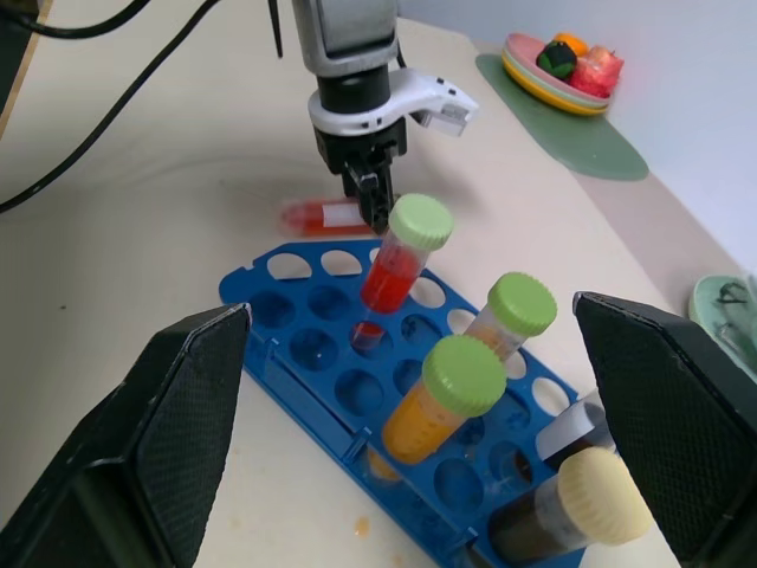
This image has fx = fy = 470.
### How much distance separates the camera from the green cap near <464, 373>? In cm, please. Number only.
19.4

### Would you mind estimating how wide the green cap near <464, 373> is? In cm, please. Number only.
3.3

